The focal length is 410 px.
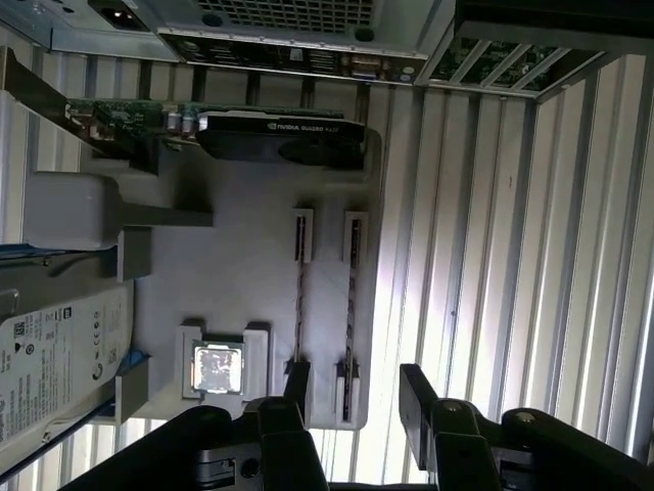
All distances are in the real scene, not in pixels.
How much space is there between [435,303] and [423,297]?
10mm

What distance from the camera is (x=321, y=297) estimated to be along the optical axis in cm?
28.6

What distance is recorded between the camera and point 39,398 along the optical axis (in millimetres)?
202

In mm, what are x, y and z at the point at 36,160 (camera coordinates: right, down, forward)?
(-214, -66, 293)

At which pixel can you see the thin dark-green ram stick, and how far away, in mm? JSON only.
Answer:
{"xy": [353, 297], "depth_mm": 287}

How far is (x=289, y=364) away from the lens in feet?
0.935

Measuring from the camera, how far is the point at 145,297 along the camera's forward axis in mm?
287

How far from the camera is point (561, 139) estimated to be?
283 millimetres

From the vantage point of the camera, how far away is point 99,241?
0.502 ft

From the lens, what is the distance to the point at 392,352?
295mm

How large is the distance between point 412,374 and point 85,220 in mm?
134

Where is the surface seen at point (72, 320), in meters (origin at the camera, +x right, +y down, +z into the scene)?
(-0.142, 0.039, 0.223)

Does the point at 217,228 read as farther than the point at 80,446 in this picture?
No

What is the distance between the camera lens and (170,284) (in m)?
0.287

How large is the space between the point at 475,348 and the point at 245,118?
0.223 m

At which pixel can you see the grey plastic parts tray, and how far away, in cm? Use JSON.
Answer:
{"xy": [245, 256], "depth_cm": 28.5}

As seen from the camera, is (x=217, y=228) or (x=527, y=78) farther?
(x=217, y=228)

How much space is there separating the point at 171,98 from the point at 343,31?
0.145m

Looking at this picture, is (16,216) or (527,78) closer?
(527,78)
